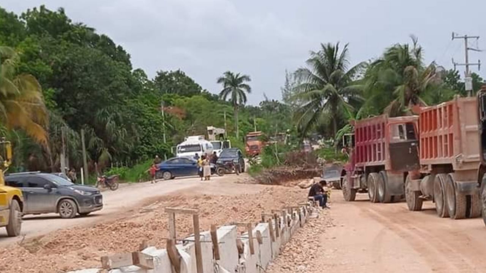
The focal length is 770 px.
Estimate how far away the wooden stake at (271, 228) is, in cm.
1278.1
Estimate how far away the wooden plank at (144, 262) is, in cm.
547.7
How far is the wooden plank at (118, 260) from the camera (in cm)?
540.2
